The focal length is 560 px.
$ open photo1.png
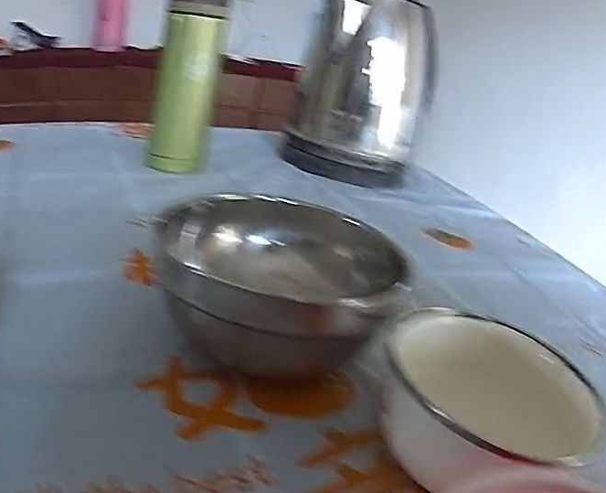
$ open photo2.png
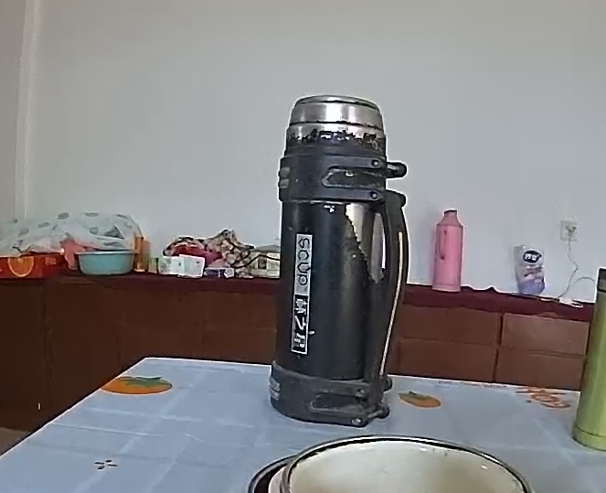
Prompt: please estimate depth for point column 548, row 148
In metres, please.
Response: 2.514 meters

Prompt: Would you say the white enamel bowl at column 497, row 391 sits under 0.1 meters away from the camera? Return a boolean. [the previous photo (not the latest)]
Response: false

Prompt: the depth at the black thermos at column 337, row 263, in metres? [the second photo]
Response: 0.550 meters

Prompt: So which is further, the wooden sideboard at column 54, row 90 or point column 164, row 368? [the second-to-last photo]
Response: the wooden sideboard at column 54, row 90

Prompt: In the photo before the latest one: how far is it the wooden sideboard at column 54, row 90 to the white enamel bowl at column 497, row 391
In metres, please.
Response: 2.135 meters

